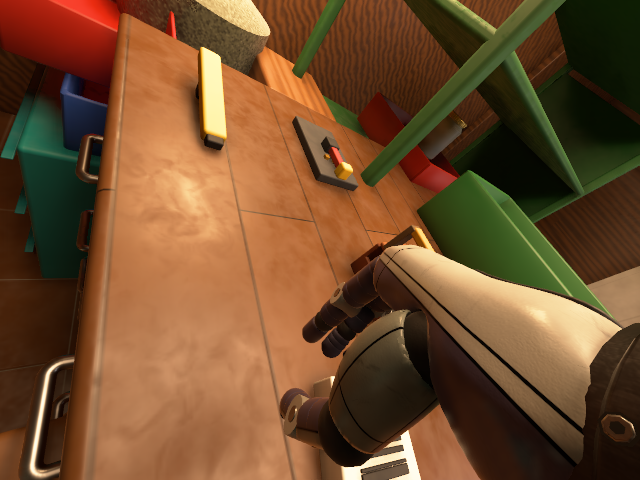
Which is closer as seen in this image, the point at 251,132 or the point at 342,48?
the point at 251,132

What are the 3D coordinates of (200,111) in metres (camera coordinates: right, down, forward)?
(-0.190, -0.205, 0.409)

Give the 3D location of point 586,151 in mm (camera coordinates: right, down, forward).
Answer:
(1424, -473, 1372)

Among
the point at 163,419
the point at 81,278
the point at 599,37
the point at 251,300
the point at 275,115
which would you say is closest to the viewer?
the point at 163,419

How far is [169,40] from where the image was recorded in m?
0.52

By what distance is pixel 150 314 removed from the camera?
0.764 feet

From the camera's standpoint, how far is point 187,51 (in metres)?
0.53

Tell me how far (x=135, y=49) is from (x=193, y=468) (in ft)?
1.95

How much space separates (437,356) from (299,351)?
10.29 inches

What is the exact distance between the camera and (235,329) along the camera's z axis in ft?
0.89

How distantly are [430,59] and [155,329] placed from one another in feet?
6.59

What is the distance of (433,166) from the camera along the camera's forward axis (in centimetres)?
90.4

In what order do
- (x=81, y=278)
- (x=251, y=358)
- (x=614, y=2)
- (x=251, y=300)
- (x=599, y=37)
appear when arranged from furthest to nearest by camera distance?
(x=599, y=37)
(x=614, y=2)
(x=81, y=278)
(x=251, y=300)
(x=251, y=358)

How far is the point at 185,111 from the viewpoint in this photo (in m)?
0.42

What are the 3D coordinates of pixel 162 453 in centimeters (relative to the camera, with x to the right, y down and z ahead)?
(-11.6, 15.7, 18.8)

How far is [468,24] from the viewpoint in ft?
1.68

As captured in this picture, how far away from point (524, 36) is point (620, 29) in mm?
917

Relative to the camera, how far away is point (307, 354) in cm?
30.3

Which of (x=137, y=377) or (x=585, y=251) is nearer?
(x=137, y=377)

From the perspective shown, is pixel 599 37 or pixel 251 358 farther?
pixel 599 37

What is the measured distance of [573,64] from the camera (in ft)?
4.61

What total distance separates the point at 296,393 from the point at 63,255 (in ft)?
3.65

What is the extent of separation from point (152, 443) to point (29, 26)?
2.429 ft
